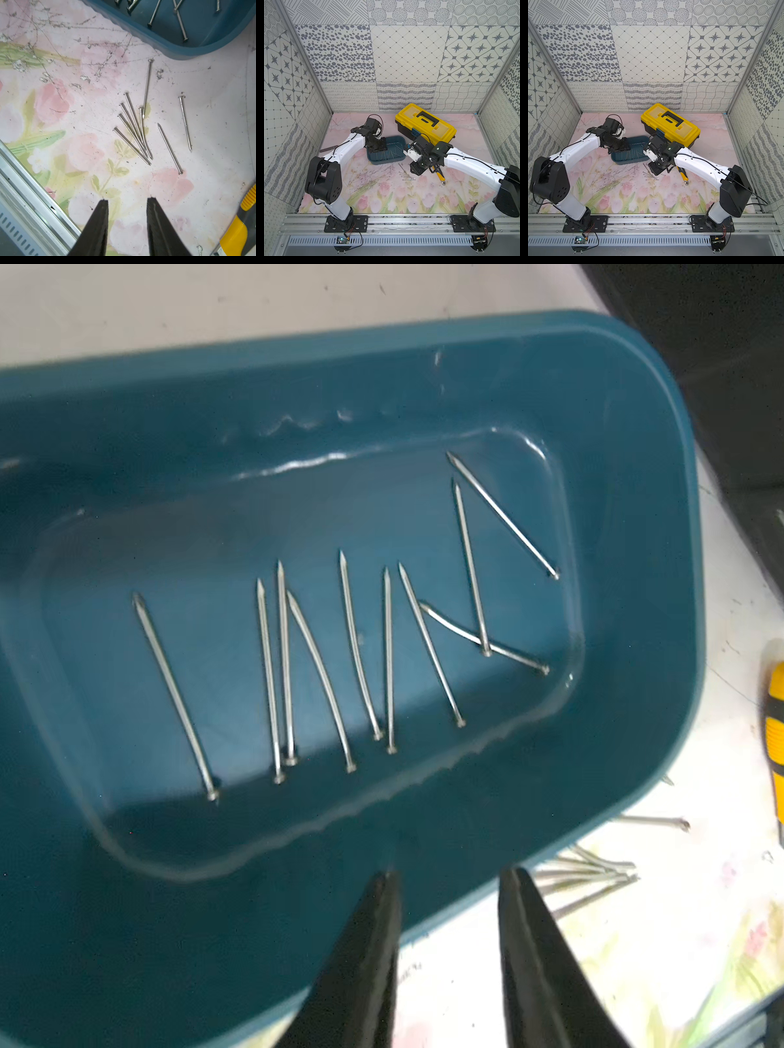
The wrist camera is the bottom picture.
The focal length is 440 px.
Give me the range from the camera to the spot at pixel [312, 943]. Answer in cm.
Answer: It's about 15.2 centimetres away.
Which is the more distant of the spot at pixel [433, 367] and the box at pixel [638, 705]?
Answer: The box at pixel [638, 705].
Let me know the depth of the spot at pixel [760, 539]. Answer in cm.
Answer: Depth: 23.2 centimetres.
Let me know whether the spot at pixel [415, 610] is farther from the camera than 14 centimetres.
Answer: Yep
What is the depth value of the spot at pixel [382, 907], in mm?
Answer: It's about 83 millimetres away.
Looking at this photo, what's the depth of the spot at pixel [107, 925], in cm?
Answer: I'd say 15.6 centimetres.
